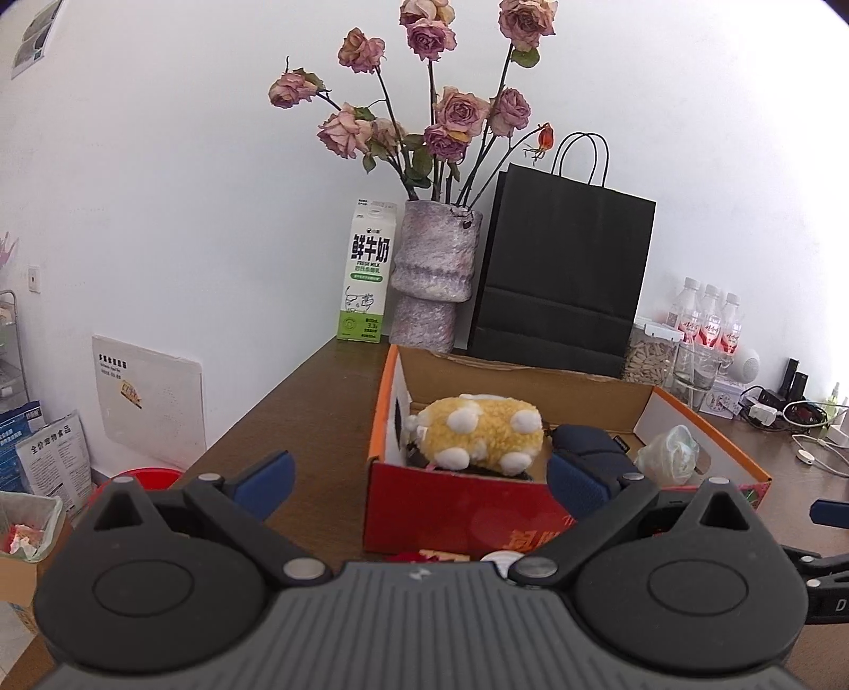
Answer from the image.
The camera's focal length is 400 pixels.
[request] how long the milk carton is? Use centimetres.
[reply] 22.8 cm
[request] Can you estimate how wide the yellow plush toy actually is? Use centimetres.
[reply] 5.4 cm
[request] Find the true width of the milk carton. Use centimetres.
[reply] 7.0 cm
[request] Length of the yellow plush toy? Use centimetres.
[reply] 10.9 cm
[request] how far between the cardboard box located at (417, 509) and the yellow plush toy located at (491, 432)
Use centimetres.
[reply] 10.1 cm
